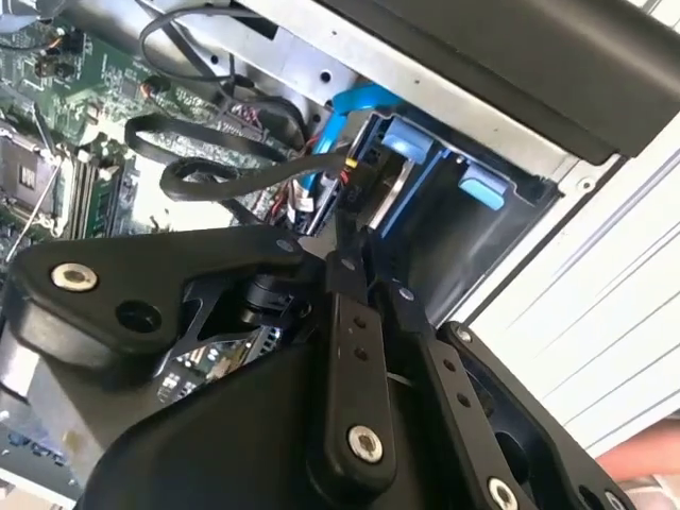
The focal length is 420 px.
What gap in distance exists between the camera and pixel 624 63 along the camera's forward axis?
0.112 metres

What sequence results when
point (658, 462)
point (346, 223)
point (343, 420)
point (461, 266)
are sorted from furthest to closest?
point (658, 462) → point (461, 266) → point (346, 223) → point (343, 420)

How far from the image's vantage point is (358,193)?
16.0 cm

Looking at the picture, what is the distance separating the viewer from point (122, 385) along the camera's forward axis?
71 mm

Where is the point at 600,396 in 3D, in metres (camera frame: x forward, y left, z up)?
(0.379, -0.239, -0.131)

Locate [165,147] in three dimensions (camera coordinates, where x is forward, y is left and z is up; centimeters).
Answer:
(32.1, 13.3, 8.1)

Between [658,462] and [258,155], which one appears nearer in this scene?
[258,155]

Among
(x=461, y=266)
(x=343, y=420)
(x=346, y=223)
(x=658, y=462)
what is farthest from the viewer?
(x=658, y=462)

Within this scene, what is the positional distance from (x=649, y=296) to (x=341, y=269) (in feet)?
1.030

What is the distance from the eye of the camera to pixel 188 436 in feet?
0.206

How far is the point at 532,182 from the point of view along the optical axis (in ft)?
0.480

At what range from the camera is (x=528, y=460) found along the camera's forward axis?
95 millimetres

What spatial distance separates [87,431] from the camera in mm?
63

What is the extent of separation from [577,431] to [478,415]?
409mm

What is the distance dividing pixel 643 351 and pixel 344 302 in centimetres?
35.7

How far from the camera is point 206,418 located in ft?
0.220

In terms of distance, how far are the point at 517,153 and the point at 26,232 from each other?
442 mm

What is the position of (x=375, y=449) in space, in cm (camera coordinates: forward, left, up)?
(6.7, -0.6, -3.1)

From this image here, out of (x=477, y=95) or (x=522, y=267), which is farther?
(x=522, y=267)

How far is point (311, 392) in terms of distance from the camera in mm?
80

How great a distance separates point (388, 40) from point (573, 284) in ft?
0.930

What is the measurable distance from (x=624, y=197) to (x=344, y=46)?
0.846ft

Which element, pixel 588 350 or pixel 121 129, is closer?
pixel 121 129
